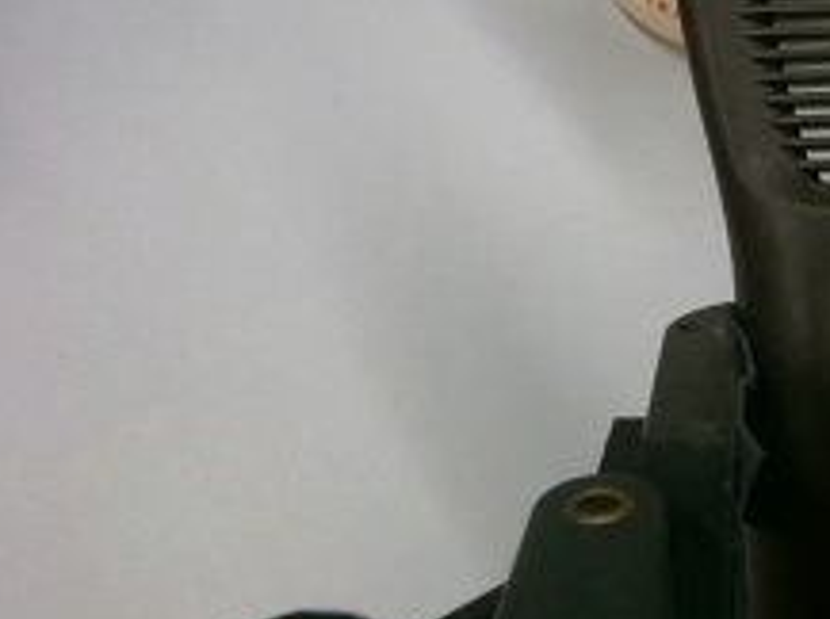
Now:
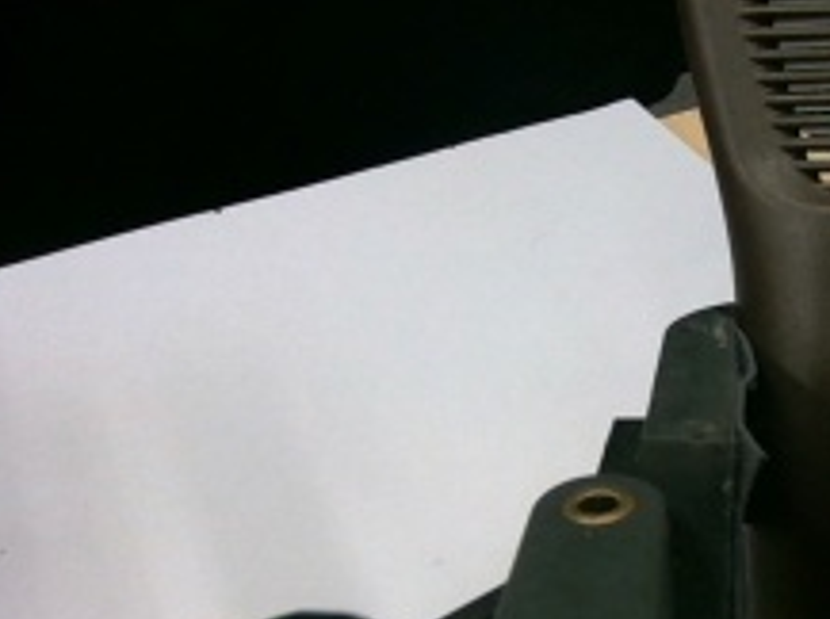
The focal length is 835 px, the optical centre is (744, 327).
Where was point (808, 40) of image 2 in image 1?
moved
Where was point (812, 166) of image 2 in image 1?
moved
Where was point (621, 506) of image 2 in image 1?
on the gripper
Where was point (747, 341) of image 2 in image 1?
on the gripper
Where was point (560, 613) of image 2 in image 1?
on the gripper
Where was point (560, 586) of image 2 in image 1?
on the gripper
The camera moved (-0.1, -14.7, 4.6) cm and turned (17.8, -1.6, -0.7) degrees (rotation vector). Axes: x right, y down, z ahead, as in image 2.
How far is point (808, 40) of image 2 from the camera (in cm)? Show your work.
Same point in image 1: it moved, so can't triangulate
Depth ≈ 10.1 cm
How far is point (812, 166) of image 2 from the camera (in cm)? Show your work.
Same point in image 1: it moved, so can't triangulate
Depth ≈ 9.9 cm
